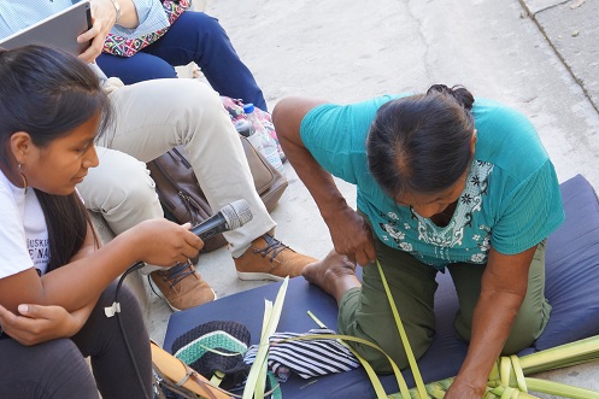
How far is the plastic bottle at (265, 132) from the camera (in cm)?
417.2
